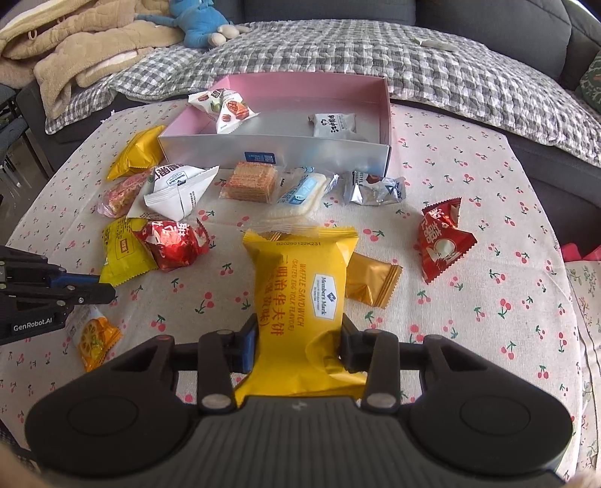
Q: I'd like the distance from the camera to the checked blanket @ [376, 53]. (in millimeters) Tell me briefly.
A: 355mm.
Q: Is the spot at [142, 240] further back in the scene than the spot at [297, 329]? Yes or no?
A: Yes
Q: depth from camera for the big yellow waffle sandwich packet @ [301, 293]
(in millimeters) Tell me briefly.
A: 124mm, roughly.
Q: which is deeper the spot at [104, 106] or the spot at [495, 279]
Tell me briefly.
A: That would be the spot at [104, 106].
